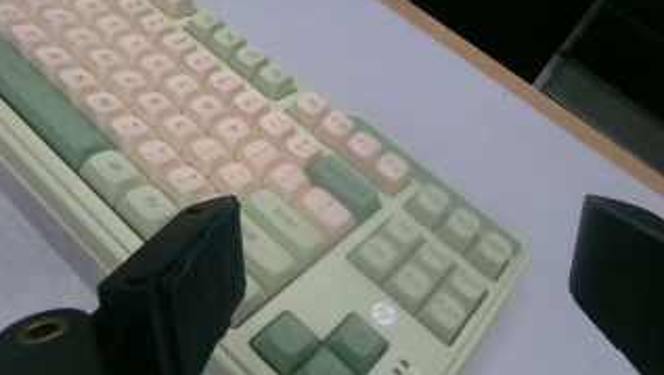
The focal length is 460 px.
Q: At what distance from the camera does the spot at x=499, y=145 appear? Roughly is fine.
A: Somewhere near 14 in.
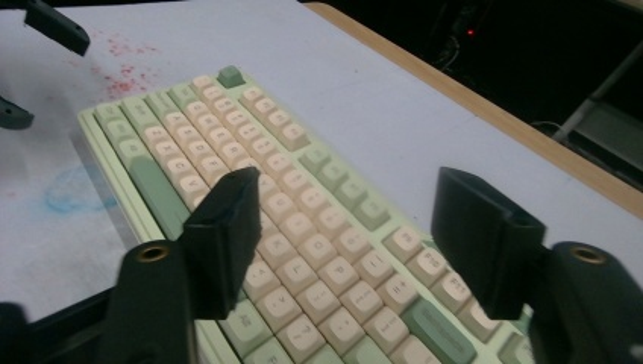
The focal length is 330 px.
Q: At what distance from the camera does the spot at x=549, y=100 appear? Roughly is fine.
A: Somewhere near 56 in.
